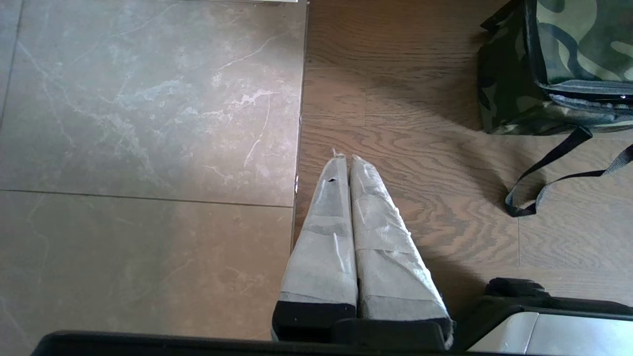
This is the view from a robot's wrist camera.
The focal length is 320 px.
* **the point at (213,15) observed depth (metres):** 0.661
* **spatial distance the point at (539,106) to the point at (445,56) (metres):** 0.241
* **distance camera to the bag (metres):** 0.476
